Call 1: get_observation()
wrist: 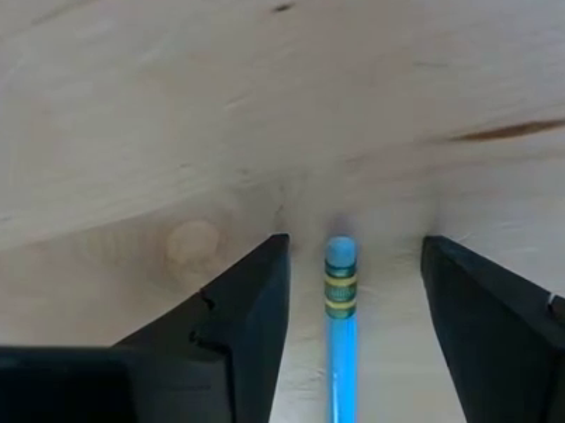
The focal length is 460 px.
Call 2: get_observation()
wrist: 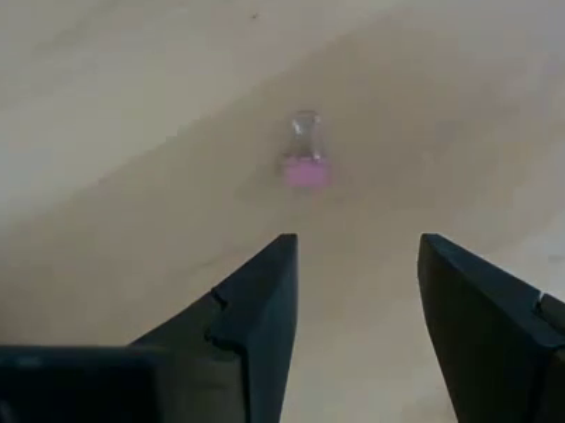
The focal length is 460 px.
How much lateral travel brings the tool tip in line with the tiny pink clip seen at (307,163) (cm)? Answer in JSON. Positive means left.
{"left_cm": 1.0}
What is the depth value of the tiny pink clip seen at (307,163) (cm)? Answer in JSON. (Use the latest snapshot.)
{"answer_cm": 17.1}
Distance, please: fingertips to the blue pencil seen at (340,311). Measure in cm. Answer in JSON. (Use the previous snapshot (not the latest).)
{"answer_cm": 1.5}
